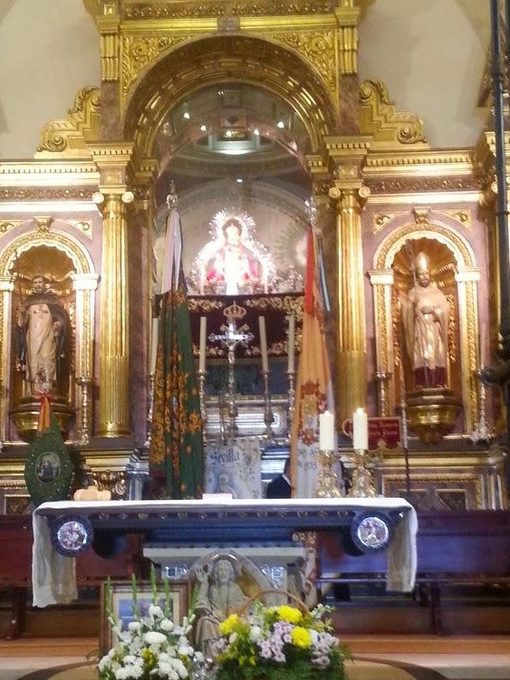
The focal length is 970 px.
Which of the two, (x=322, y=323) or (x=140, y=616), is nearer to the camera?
(x=140, y=616)

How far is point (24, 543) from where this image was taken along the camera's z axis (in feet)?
26.2

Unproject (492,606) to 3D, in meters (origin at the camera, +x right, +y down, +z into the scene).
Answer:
(2.01, 2.26, 8.13)

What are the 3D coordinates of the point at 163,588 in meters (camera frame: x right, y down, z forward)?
(-0.46, 1.25, 4.80)

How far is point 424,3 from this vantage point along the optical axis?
1156cm

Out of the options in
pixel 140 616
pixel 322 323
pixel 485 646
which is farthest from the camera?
pixel 322 323

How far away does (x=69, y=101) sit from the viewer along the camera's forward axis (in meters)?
11.4

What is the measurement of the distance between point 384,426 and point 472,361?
6.83 feet

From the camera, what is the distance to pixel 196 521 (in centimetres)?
494

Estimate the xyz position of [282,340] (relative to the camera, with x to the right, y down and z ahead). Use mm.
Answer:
(342, 19, 12386)

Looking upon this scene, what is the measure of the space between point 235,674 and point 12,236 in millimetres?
7666

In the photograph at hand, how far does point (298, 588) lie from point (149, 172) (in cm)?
702

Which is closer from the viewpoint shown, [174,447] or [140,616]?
[140,616]

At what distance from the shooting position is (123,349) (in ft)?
34.1

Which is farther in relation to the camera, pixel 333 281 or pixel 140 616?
pixel 333 281

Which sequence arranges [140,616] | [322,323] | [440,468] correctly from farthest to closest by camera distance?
[440,468], [322,323], [140,616]

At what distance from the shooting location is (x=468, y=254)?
35.4 ft

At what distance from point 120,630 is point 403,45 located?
8.84 m

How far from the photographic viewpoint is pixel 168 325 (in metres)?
7.67

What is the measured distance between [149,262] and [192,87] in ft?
6.73

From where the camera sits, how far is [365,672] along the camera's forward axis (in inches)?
222

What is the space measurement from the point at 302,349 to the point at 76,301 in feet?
11.0

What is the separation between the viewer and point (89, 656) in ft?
17.8
